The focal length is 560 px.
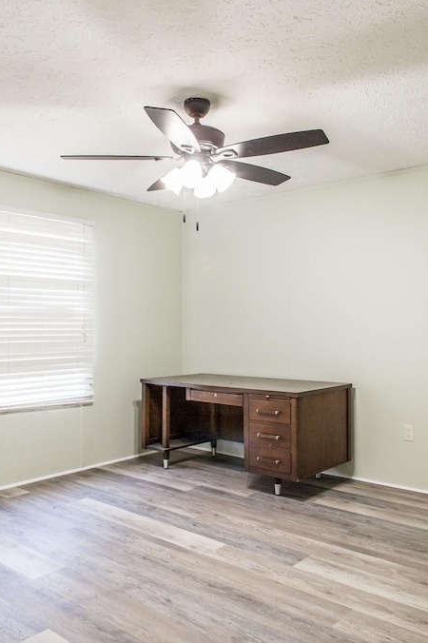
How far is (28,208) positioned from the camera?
4203 millimetres

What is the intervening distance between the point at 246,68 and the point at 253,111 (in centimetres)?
50

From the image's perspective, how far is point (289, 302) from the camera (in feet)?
15.3

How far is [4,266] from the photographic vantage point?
4.03 metres

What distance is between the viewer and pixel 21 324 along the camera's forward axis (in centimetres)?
414

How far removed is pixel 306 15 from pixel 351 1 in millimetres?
167

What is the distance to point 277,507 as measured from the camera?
11.9ft

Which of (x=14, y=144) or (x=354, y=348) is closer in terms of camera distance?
(x=14, y=144)

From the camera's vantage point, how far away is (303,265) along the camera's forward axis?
14.9 feet

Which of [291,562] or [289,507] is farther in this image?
[289,507]

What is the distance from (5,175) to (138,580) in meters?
2.93

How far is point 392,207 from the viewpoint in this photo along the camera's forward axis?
13.4 ft

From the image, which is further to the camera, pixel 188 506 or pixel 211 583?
pixel 188 506

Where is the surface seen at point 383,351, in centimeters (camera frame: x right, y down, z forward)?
(125, 22, 412)

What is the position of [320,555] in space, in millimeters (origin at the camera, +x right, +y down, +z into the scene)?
(545, 1198, 2891)

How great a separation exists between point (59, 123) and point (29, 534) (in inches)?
91.6

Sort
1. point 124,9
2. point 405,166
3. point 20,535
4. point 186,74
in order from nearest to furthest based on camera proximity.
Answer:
1. point 124,9
2. point 186,74
3. point 20,535
4. point 405,166

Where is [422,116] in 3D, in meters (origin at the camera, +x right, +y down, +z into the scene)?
(1.13, -1.11, 3.00)

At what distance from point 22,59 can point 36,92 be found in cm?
34

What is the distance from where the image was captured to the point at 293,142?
257 centimetres

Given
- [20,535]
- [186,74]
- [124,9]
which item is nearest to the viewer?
[124,9]

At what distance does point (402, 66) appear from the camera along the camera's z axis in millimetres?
2432

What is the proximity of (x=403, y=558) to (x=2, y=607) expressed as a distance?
1910 mm
